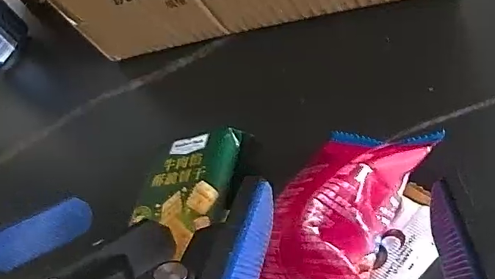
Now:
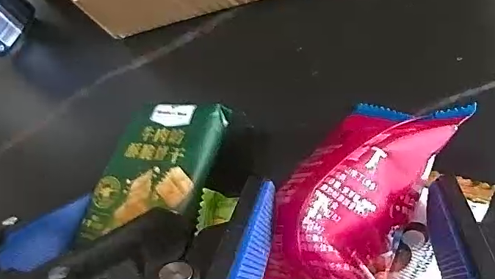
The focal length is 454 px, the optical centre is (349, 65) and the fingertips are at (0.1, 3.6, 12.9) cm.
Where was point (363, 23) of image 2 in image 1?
[345, 55]
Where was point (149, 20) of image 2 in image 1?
[145, 45]
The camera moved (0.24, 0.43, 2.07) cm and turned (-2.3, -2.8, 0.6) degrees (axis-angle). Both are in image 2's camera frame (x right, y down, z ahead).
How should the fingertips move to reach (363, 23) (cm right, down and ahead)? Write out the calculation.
Same point in image 1: (345, 55)
Lens distortion: small
Without the rotation = (345, 55) rotated by (2.3, 2.8, -0.6) degrees = (367, 37)
Parallax in y = 37 - 23 = 14 px
Pixels from centre = 37 - 65 = -28 px
Depth = (focal length × move down - pixels from centre × move ahead) / parallax = (454 × 0.43 - (-28) × 2.07) / 14 = (195.22 - (-57.96)) / 14 = 253.18 / 14 = 18.1 cm
Right of the camera = (x - centre x) × depth / focal length = (363 - 349) × 18.1 / 454 = 0.6 cm
Down from the camera = (y - centre y) × depth / focal length = (23 - 65) × 18.1 / 454 = -1.7 cm
From the fingertips = (right, down, depth) - fingertips = (0.6, -1.7, 18.1) - (0.1, 3.6, 12.9) = (0.5, -5.3, 5.2) cm
Is that point where the fingertips would close? no
